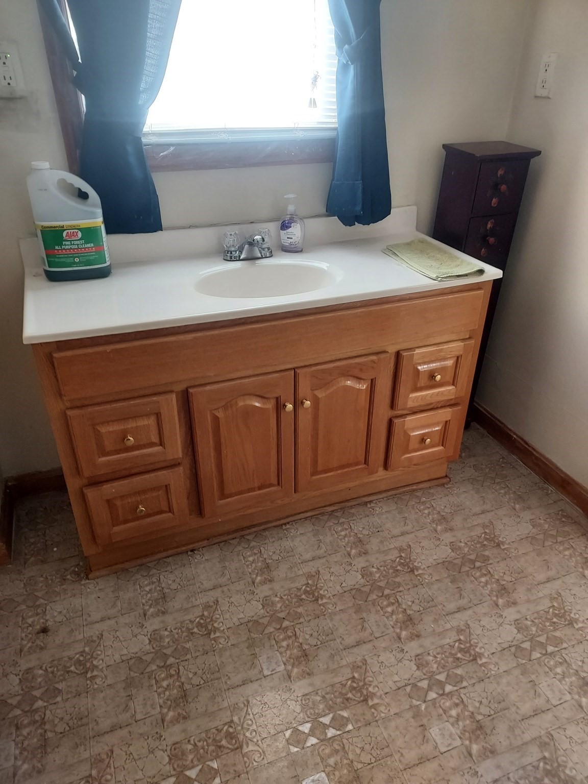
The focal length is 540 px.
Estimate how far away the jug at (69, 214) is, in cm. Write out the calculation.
Edge pixels: (45, 161), (68, 281)
Real span: about 31.1 cm
Apparent span = sqrt((68 - 45)^2 + (281 - 161)^2) = 122 px
Depth = focal length * real span / apparent span = 540 * 31.1 / 122 = 137.7 cm
